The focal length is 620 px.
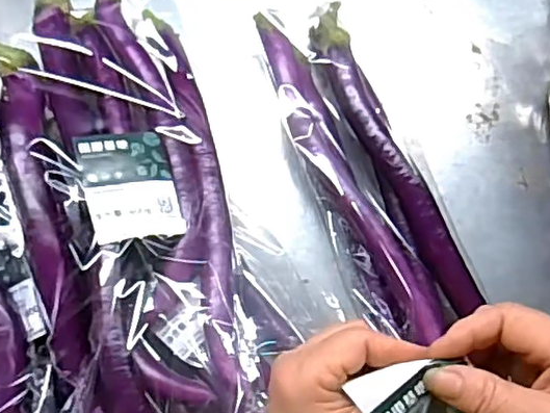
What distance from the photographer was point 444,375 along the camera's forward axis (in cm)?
30.2

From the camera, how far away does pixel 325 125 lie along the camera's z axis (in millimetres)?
531

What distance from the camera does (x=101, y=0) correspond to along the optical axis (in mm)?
531

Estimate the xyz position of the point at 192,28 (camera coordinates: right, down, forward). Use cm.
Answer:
(-6.7, -14.9, 58.0)

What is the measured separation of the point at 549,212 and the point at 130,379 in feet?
1.276

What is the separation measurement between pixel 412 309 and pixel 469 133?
19.5 cm

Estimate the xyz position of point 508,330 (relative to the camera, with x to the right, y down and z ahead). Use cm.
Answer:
(11.9, 6.3, 29.6)

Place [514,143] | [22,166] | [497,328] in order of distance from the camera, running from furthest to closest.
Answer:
[514,143]
[22,166]
[497,328]

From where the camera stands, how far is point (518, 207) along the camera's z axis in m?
0.545

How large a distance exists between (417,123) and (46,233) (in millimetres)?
321

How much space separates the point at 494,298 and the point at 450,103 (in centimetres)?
18.5

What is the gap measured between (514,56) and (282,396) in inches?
17.05

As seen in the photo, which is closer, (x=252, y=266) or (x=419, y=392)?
(x=419, y=392)

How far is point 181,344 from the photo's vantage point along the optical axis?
455 mm

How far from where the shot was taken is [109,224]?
1.433 feet

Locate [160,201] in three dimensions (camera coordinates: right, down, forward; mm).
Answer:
(-78, -1, 453)

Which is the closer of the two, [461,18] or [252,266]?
[252,266]

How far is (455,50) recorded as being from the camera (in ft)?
1.930

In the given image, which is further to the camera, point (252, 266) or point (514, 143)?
point (514, 143)

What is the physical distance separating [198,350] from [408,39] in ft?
1.122

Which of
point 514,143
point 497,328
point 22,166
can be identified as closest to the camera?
point 497,328

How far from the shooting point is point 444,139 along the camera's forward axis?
56.3 centimetres

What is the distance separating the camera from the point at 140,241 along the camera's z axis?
436mm
